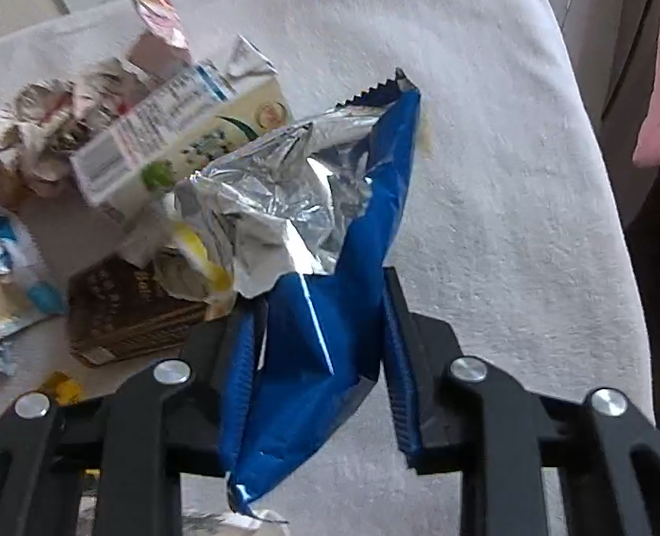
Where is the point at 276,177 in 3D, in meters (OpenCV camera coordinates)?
(-0.014, -0.024, 0.123)

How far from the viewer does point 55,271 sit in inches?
9.70

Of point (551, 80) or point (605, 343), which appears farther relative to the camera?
point (551, 80)

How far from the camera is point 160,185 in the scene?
213 millimetres

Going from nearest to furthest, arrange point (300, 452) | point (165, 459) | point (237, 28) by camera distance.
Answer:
point (165, 459) → point (300, 452) → point (237, 28)

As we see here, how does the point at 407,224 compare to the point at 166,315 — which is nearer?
the point at 166,315

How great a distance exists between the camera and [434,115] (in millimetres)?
243

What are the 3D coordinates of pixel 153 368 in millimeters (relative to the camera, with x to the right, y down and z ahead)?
(-32, 20, 82)

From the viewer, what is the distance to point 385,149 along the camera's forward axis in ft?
0.379

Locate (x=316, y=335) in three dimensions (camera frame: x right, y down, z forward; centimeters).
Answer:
(-0.3, 1.4, 9.7)

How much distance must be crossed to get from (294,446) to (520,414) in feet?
0.138

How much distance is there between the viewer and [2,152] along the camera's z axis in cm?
22.0

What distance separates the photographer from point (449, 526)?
0.588 feet

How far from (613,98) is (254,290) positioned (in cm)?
72.0

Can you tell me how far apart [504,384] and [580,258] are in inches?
6.24

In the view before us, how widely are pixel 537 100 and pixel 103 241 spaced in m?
0.260

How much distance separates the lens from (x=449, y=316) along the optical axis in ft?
0.687

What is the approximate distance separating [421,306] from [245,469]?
0.145 m

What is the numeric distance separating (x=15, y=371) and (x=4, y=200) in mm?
105

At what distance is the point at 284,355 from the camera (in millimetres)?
99

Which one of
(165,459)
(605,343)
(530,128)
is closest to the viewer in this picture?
(165,459)

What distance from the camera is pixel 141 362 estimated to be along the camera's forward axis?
0.221 meters

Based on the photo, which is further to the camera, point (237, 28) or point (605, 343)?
point (237, 28)
